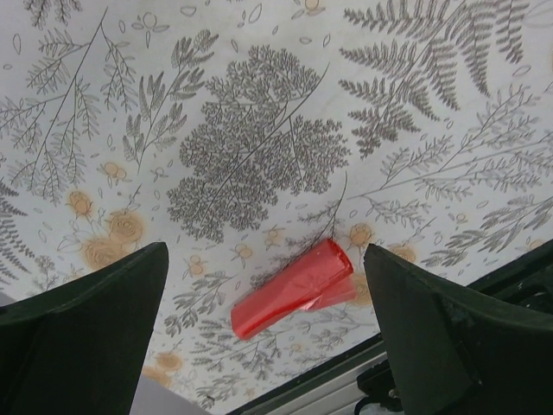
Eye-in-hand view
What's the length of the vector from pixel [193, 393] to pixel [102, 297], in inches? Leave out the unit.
14.0
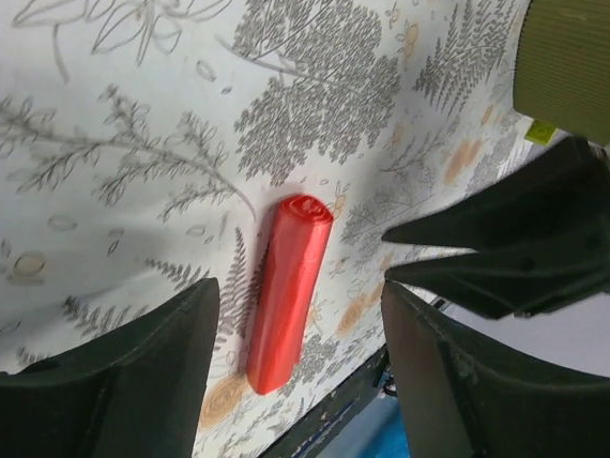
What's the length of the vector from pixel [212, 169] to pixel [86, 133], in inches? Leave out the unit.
1.9
